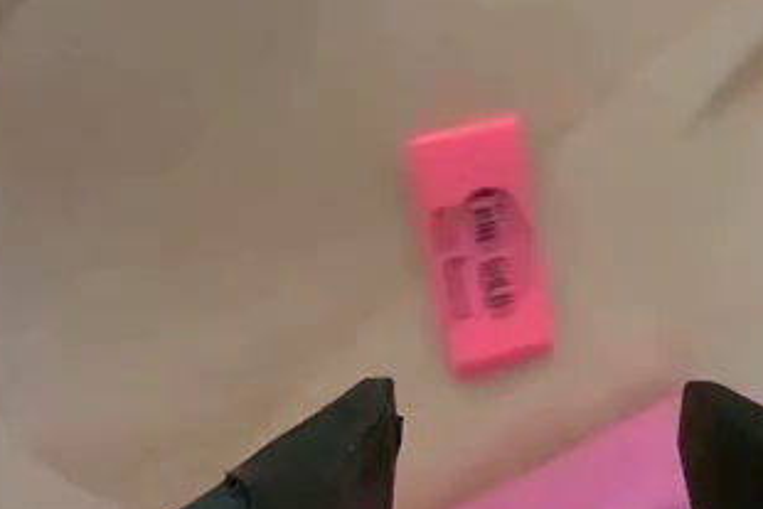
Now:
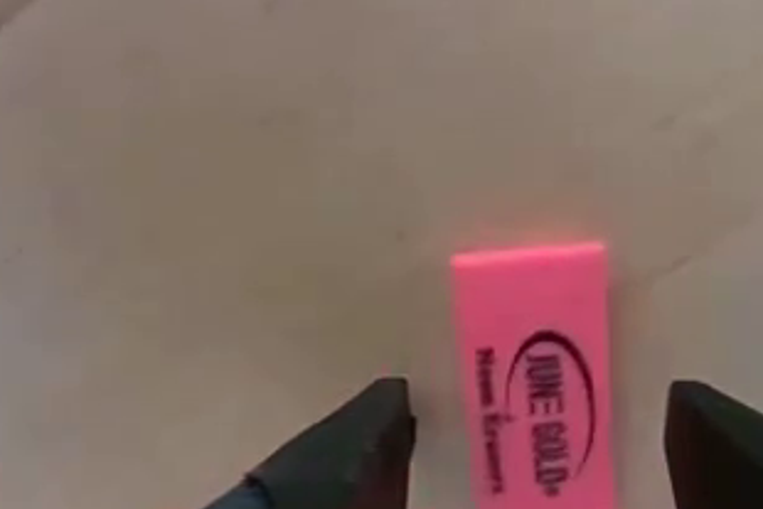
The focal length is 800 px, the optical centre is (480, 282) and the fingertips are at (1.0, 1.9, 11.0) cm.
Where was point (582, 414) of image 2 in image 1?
[519, 248]
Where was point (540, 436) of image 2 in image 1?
[487, 270]
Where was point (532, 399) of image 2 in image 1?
[479, 242]
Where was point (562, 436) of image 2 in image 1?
[505, 268]
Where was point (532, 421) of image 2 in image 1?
[481, 259]
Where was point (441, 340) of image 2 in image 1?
[402, 207]
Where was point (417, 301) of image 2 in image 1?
[379, 180]
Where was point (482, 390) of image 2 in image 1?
[438, 241]
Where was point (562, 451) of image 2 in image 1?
[506, 280]
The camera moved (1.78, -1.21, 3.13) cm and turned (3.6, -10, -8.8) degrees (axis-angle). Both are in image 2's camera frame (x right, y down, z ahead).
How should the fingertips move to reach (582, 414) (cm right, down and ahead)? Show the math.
Same point in image 1: (519, 248)
Lens distortion: small
Corrected for the turn = (519, 248) rotated by (-3.6, 10, 8.8) degrees = (662, 315)
Parallax in y = 315 − 414 = -99 px
Pixels from centre = 315 − 282 = 33 px
Depth = (focal length × move down − pixels from centre × move ahead) / parallax = (800 × (-1.21) − 33 × 3.13) / (-99) = (-968 − 103.29) / (-99) = -1071.29 / (-99) = 10.8 cm
Right of the camera = (x − centre x) × depth / focal length = (582 − 480) × 10.8 / 800 = 1.4 cm
Down from the camera = (y − centre y) × depth / focal length = (414 − 282) × 10.8 / 800 = 1.8 cm
Offset = (right, down, depth) − fingertips = (1.4, 1.8, 10.8) − (1.0, 1.9, 11.0) = (0.4, -0.1, -0.2) cm
If I closed now, would that point be between the fingertips? yes
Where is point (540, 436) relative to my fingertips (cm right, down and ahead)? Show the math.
Same point in image 1: (487, 270)
Lens distortion: small
Corrected for the turn = (487, 270) rotated by (-3.6, 10, 8.8) degrees = (626, 333)
Parallax in y = 333 − 436 = -103 px
Pixels from centre = 333 − 282 = 51 px
Depth = (focal length × move down − pixels from centre × move ahead) / parallax = (800 × (-1.21) − 51 × 3.13) / (-103) = (-968 − 159.63) / (-103) = -1127.63 / (-103) = 10.9 cm
Right of the camera = (x − centre x) × depth / focal length = (540 − 480) × 10.9 / 800 = 0.8 cm
Down from the camera = (y − centre y) × depth / focal length = (436 − 282) × 10.9 / 800 = 2.1 cm
Offset = (right, down, depth) − fingertips = (0.8, 2.1, 10.9) − (1.0, 1.9, 11.0) = (-0.2, 0.2, -0.1) cm
If I closed now, would that point be between the fingertips? yes
